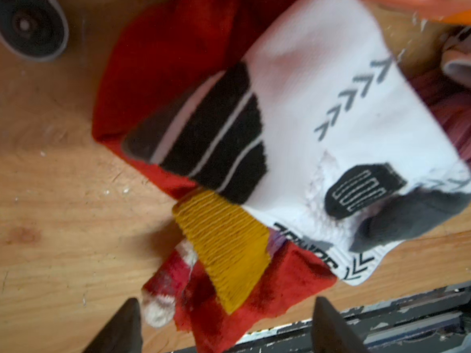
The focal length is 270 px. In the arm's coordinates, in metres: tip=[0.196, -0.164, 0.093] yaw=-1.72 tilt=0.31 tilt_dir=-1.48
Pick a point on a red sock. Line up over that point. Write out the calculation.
Red sock: at (252, 301)
Where the gripper would land: (199, 232)
Offset right in the picture ≈ 0.031 m
Offset up in the picture ≈ -0.055 m
Picture right, in the arm's axes = (cos(yaw), sin(yaw)) = (cos(-1.72), sin(-1.72)) = (-0.149, -0.989)
Picture up, in the arm's axes = (-sin(yaw), cos(yaw)) = (0.989, -0.149)
Move = offset right · picture right + offset up · picture up = 0.031 · (-0.149, -0.989) + (-0.055) · (0.989, -0.149) = (-0.059, -0.022) m
Target = tip + move = (0.196, -0.164) + (-0.059, -0.022) = (0.137, -0.186) m
Distance to move = √((-0.059)² + (-0.022)²) = 0.063 m
Lined up already (within 0.02 m)? 0.063 ≥ 0.02, so no
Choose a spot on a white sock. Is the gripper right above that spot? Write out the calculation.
White sock: at (313, 92)
Where the gripper would land: (199, 232)
Offset right in the picture ≈ 0.047 m
Offset up in the picture ≈ 0.065 m
Picture right, in the arm's axes = (cos(yaw), sin(yaw)) = (cos(-1.72), sin(-1.72)) = (-0.149, -0.989)
Picture up, in the arm's axes = (-sin(yaw), cos(yaw)) = (0.989, -0.149)
Move = offset right · picture right + offset up · picture up = 0.047 · (-0.149, -0.989) + 0.065 · (0.989, -0.149) = (0.057, -0.056) m
Target = tip + move = (0.196, -0.164) + (0.057, -0.056) = (0.253, -0.220) m
Distance to move = √(0.057² + (-0.056)²) = 0.080 m
Lined up (within 0.02 m)? 0.080 ≥ 0.02, so no
